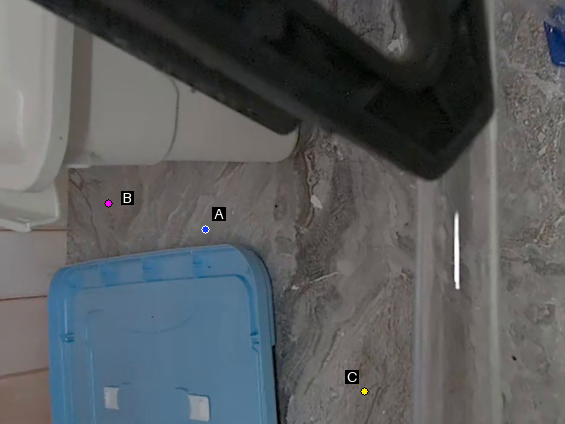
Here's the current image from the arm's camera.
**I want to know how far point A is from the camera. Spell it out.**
Fifty-two centimetres

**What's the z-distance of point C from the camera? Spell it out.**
Thirty-eight centimetres

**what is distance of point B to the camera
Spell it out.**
Sixty-four centimetres

